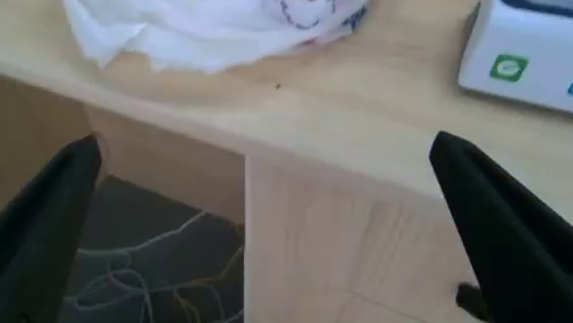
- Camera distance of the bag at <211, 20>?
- The camera is 0.315 m from the bag at <211, 20>.
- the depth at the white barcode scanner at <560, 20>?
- Roughly 0.284 m from the viewpoint.
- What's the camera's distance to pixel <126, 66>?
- I'd estimate 0.342 m.
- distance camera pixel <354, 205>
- Close to 0.302 m.
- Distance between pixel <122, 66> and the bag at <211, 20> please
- Looks like 0.088 m.
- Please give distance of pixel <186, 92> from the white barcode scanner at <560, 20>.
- Just about 0.245 m.
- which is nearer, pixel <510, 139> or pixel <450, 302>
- Looks like pixel <510, 139>.
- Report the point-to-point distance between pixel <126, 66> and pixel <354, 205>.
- My estimate is 0.211 m.
